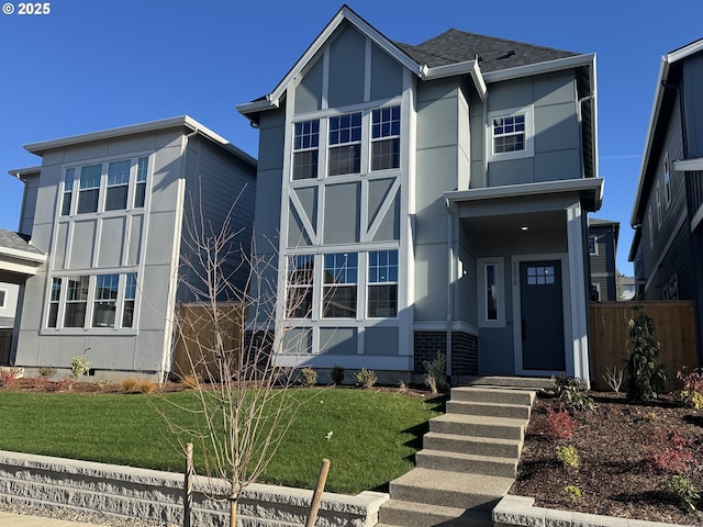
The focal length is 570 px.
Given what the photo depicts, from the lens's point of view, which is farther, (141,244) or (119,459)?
(141,244)

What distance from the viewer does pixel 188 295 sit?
48.0 feet

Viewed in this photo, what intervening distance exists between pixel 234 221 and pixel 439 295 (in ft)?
25.1

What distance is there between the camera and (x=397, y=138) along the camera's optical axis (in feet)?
39.1

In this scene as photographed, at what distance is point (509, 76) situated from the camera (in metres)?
12.2

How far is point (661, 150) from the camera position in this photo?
15.3 meters

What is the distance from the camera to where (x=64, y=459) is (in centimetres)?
772

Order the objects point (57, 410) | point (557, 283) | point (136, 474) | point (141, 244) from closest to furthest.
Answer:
point (136, 474) → point (57, 410) → point (557, 283) → point (141, 244)

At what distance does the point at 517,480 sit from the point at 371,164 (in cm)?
744

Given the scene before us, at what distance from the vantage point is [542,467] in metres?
6.56

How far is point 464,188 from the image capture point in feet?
38.9

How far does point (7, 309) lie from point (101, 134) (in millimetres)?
18740

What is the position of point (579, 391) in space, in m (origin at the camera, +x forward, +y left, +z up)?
(8.37, -3.37, -1.89)

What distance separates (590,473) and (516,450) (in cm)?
93

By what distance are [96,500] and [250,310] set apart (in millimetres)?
6261

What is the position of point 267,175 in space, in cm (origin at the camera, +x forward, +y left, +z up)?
(1344, 200, 210)

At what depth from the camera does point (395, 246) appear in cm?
1147

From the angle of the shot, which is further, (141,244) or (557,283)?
(141,244)

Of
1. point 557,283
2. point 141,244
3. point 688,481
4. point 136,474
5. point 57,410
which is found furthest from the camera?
point 141,244

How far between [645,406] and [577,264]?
287 centimetres

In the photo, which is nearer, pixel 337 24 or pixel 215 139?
pixel 337 24

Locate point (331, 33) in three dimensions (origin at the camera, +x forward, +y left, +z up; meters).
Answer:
(12.70, 0.46, 5.16)

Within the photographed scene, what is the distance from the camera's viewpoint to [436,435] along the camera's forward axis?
752cm
